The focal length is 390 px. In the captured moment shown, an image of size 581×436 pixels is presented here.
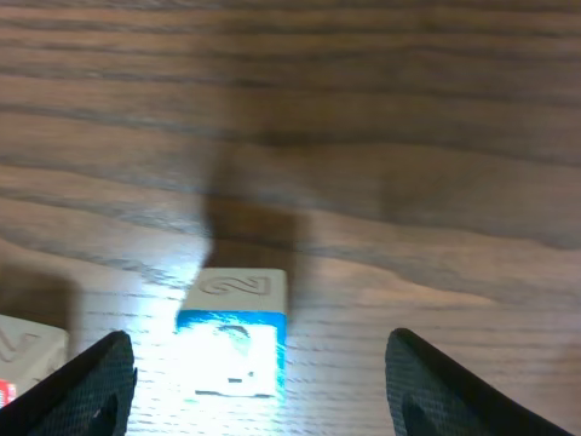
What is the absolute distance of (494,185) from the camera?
0.127 m

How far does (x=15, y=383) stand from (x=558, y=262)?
17.2 cm

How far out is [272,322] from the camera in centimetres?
10.2

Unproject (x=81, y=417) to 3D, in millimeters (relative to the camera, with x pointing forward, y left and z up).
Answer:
(70, 39, -37)

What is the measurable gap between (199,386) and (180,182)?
62mm

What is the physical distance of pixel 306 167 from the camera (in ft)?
0.407

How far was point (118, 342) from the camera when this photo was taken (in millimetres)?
85

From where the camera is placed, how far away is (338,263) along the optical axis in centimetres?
13.2

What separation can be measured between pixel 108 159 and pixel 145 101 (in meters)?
0.023

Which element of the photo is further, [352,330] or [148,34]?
[352,330]

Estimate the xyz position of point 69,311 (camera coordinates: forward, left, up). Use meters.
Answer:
(0.134, 0.080, -0.034)

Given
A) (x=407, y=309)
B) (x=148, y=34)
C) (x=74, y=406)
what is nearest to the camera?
(x=74, y=406)

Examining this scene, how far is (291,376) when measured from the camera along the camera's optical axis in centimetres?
14.2

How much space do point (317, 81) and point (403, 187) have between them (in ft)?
0.138

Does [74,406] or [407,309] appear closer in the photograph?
[74,406]

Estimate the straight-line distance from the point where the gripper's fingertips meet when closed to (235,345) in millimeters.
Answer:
10

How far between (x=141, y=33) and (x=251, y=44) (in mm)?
34

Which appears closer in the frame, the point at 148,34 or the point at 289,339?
the point at 148,34

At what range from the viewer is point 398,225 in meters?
0.129

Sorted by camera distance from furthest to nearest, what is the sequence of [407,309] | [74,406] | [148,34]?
1. [407,309]
2. [148,34]
3. [74,406]

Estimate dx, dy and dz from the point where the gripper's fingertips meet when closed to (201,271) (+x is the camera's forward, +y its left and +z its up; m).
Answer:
(0.032, 0.020, 0.017)

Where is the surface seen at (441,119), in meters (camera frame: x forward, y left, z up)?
(0.122, -0.045, 0.030)

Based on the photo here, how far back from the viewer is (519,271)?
134 mm

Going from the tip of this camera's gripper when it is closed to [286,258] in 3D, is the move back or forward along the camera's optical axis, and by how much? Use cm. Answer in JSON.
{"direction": "forward", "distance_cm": 3.7}

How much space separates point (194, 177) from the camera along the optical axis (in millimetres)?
124

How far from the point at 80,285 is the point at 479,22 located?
0.151 metres

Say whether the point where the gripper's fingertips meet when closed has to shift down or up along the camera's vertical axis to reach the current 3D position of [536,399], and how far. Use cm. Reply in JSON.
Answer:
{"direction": "down", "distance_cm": 2.9}
